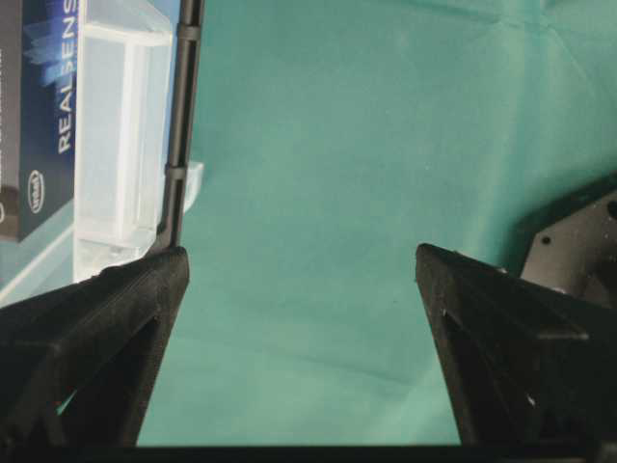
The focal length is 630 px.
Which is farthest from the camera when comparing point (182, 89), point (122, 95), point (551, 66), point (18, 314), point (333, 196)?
point (333, 196)

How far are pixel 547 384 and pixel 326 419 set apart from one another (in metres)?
0.38

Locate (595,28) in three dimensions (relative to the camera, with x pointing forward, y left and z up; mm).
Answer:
(332, -155, 112)

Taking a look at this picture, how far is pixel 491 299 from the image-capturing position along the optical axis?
0.11 metres

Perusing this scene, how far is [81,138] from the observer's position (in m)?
0.20

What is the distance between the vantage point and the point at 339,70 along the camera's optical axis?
35.2 centimetres

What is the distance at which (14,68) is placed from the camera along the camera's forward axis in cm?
24.2

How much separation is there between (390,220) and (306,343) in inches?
4.21

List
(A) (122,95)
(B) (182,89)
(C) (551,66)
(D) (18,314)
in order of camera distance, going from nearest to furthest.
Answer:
(D) (18,314)
(A) (122,95)
(B) (182,89)
(C) (551,66)

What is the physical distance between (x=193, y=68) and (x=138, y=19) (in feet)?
0.22

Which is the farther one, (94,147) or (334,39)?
(334,39)

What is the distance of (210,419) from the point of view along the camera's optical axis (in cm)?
46.3

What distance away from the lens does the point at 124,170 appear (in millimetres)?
209

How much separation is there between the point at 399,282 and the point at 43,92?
239 mm

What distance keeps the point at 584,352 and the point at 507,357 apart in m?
0.02

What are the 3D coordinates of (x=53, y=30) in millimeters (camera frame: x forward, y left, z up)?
(257, 103, 86)

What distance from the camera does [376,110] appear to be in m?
0.36

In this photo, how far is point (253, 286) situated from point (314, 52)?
0.510ft

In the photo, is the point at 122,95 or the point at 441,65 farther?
the point at 441,65

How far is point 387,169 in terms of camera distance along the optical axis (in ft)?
1.23

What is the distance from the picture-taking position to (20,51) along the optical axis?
0.24m

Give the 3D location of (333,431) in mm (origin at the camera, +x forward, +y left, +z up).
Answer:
(458, -21, -140)
